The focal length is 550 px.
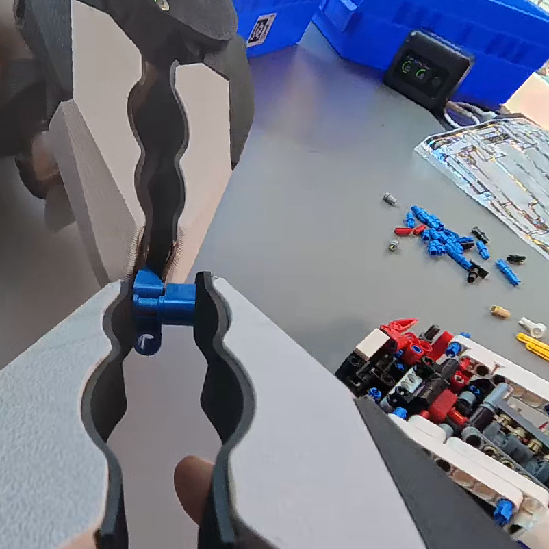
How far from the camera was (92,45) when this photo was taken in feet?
0.571

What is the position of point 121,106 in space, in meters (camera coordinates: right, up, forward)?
(-0.049, 0.051, 0.171)

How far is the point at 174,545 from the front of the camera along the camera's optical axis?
0.598ft

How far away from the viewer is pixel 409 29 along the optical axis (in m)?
0.704

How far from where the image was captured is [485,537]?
0.242 ft

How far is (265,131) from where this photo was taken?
1.544ft

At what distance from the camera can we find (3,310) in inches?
8.78

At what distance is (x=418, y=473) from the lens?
0.082 metres

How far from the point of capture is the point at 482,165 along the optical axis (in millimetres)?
578

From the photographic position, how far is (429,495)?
0.259ft
